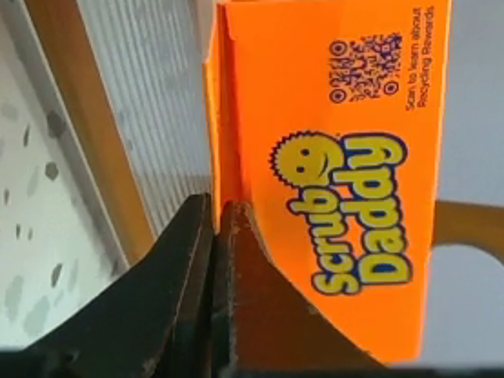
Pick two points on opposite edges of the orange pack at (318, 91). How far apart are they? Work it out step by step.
Real span ≈ 4.4 cm
Opposite edges: (208, 96), (442, 86)
Span in pixels = √((442 − 208)² + (96 − 86)²) = 234 px
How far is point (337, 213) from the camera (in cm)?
14.5
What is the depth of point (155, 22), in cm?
43.9
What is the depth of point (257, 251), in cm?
11.2
